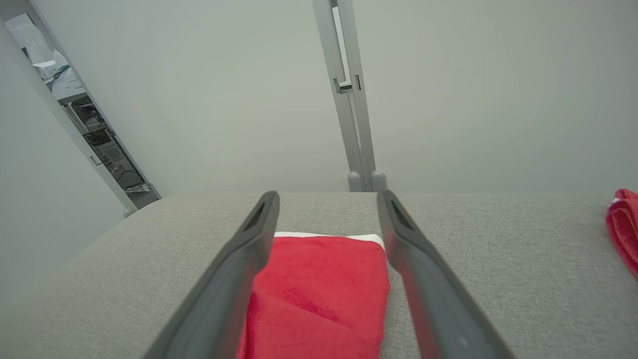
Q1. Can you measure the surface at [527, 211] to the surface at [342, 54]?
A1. I get 0.466 m.

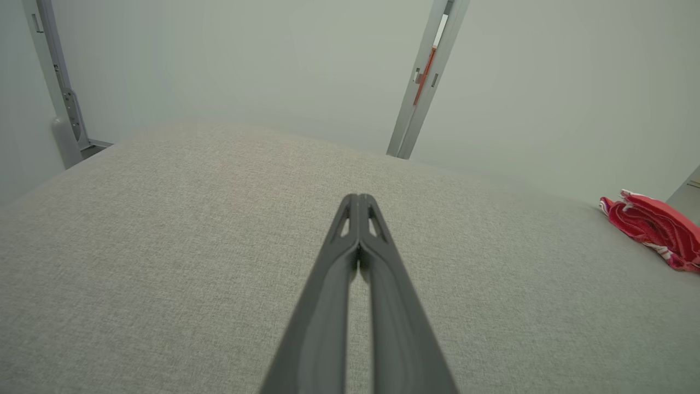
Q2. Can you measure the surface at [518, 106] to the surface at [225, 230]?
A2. I get 0.812 m.

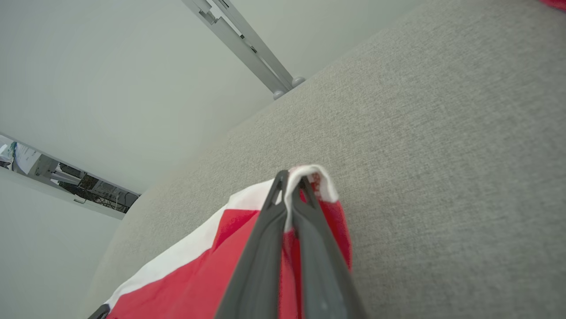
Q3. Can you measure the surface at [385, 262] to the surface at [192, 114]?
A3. I get 0.737 m.

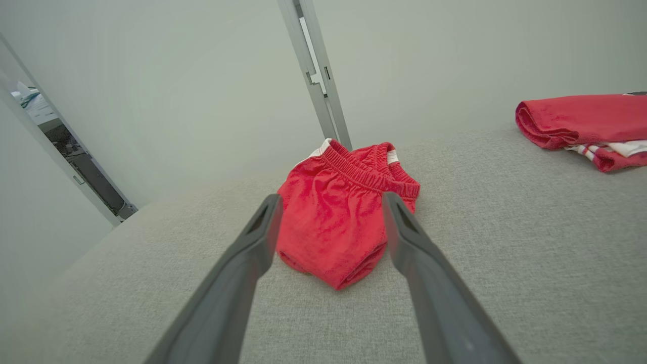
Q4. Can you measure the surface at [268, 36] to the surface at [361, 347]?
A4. I get 0.732 m.

